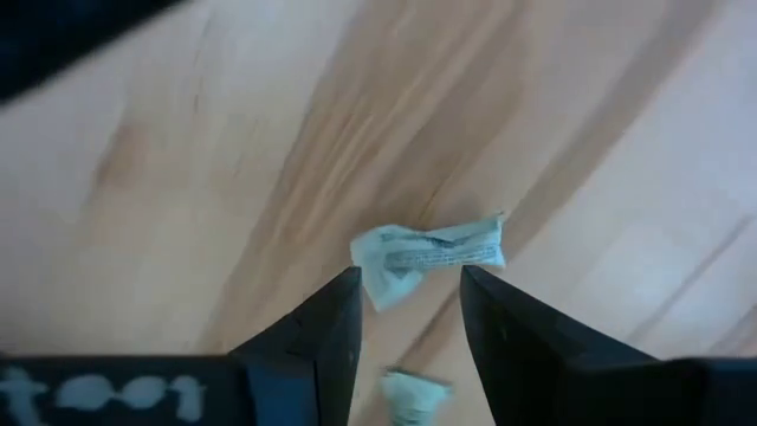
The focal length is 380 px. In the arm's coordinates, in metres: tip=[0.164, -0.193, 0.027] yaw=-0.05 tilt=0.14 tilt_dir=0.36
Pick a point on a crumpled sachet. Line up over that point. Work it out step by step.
Crumpled sachet: at (428, 251)
Where the gripper would land: (397, 242)
Error right in the image ≈ 0.011 m
Error up in the image ≈ -0.003 m
Image right, in the arm's axes = (cos(yaw), sin(yaw)) = (cos(-0.05), sin(-0.05)) = (0.999, -0.050)
Image up, in the arm's axes = (-sin(yaw), cos(yaw)) = (0.050, 0.999)
Move = error right × image right + error up × image up = 0.011 × (0.999, -0.050) + (-0.003) × (0.050, 0.999) = (0.011, -0.004) m
Goal = tip + move = (0.164, -0.193) + (0.011, -0.004) = (0.175, -0.197) m
Length of the move = √(0.011² + (-0.004)²) = 0.012 m
Lined up before the move (within 0.02 m)? 0.012 < 0.02, so yes
